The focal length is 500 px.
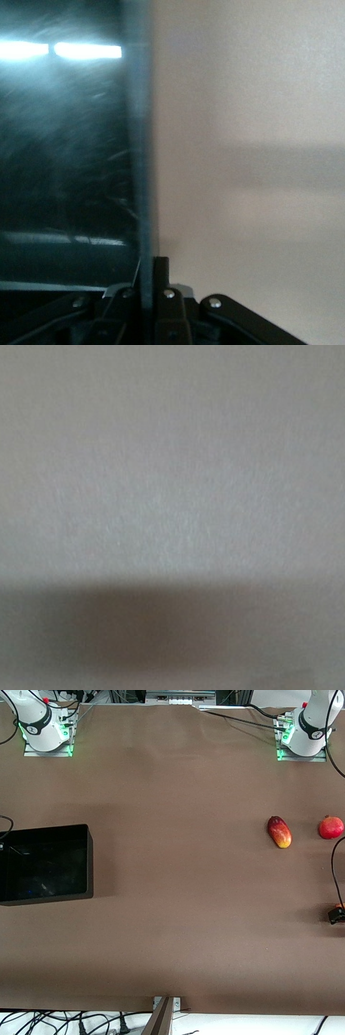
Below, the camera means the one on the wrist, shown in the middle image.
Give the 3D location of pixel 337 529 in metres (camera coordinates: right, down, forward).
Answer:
(0.058, 0.004, 0.177)

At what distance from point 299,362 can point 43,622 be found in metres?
0.13

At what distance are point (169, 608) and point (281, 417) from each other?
0.08 metres

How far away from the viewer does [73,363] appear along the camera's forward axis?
0.18m

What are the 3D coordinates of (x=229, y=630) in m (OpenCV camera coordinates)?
(0.020, 0.039, 0.173)

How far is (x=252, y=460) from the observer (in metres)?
0.18

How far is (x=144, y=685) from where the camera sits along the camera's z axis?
0.17 m

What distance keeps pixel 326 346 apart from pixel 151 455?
7.3 cm

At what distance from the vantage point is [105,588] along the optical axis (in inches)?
6.82

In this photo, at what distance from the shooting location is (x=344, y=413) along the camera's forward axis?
18.0 centimetres

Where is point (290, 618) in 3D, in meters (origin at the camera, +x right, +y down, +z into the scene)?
(0.041, 0.035, 0.174)

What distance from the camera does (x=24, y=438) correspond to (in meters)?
0.18

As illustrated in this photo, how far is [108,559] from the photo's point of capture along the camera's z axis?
0.571 ft

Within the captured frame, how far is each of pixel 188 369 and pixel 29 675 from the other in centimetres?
12.2

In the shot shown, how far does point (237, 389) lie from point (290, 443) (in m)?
0.03

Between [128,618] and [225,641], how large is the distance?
0.115 ft

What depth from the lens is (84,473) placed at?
17.6cm

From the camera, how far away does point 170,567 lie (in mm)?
174
